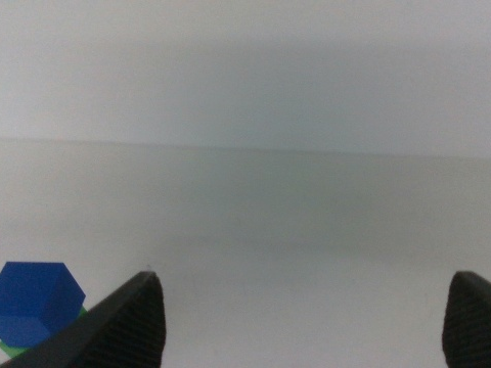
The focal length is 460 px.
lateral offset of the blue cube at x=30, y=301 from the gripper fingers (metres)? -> Just about 0.189 m left.
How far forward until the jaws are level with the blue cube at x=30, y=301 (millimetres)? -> Still 186 mm.
